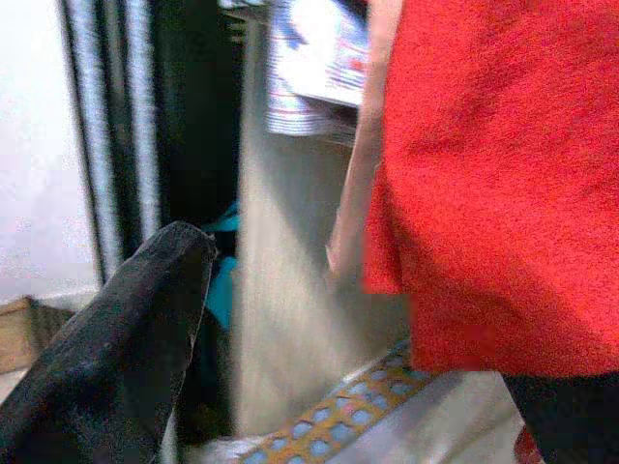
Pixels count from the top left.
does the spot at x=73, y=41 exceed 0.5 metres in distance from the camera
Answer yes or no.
No.
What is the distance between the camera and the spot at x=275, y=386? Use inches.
About 21.5 inches.
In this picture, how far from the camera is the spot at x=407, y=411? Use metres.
The camera is 0.522 metres from the spot at x=407, y=411.
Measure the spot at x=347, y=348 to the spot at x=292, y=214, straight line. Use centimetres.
Around 25.4 centimetres, point to point.
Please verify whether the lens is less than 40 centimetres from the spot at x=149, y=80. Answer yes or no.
Yes.
